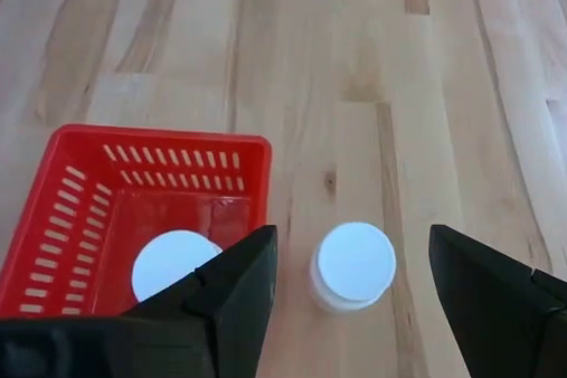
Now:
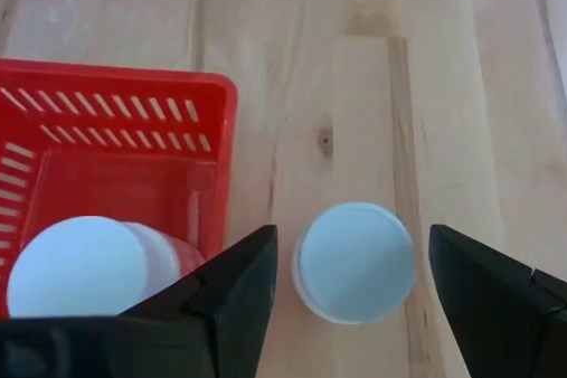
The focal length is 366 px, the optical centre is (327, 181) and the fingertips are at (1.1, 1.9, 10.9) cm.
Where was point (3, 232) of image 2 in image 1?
[91, 250]
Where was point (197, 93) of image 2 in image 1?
[242, 148]
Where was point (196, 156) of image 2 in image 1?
[232, 193]
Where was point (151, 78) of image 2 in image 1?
[212, 139]
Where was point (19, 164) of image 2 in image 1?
[102, 200]
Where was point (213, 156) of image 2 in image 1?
[246, 193]
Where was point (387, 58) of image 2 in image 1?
[376, 120]
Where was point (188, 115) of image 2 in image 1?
[232, 164]
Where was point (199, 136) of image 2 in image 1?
[237, 179]
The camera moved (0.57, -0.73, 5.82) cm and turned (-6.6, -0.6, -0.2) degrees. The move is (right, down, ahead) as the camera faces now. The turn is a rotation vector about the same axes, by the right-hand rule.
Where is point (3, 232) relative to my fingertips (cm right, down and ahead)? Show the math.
Same point in image 1: (91, 250)
Lens distortion: small
With the camera's turn undone = (91, 250) rotated by (6.6, 0.6, 0.2) degrees = (100, 206)
Shift in x = 100 − 3 = 97 px
Pixels from centre = 100 − 327 = -227 px
Depth = (focal length × move right − pixels from centre × move ahead) ÷ shift = (366 × 0.57 − (-227) × 5.82) ÷ 97 = (208.62 − (-1321.14)) ÷ 97 = 1529.76 ÷ 97 = 15.8 cm
Right of the camera ≈ -14.2 cm
Down from the camera ≈ 2.2 cm
From the fingertips = (right, down, depth) − fingertips = (-14.2, 2.2, 15.8) − (1.1, 1.9, 10.9) = (-15.3, 0.3, 4.9) cm
Between the fingers? no
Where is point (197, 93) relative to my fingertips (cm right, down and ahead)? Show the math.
Same point in image 1: (242, 148)
Lens distortion: small
With the camera's turn undone = (242, 148) rotated by (6.6, 0.6, 0.2) degrees = (245, 105)
Shift in x = 245 − 197 = 48 px
Pixels from centre = 245 − 327 = -82 px
Depth = (focal length × move right − pixels from centre × move ahead) ÷ shift = (366 × 0.57 − (-82) × 5.82) ÷ 48 = (208.62 − (-477.24)) ÷ 48 = 685.86 ÷ 48 = 14.3 cm
Right of the camera = (x − centre x) × depth ÷ focal length = (197 − 327) × 14.3 ÷ 366 = -5.1 cm
Down from the camera = (y − centre y) × depth ÷ focal length = (93 − 181) × 14.3 ÷ 366 = -3.4 cm
From the fingertips = (right, down, depth) − fingertips = (-5.1, -3.4, 14.3) − (1.1, 1.9, 10.9) = (-6.2, -5.3, 3.4) cm
Between the fingers? no
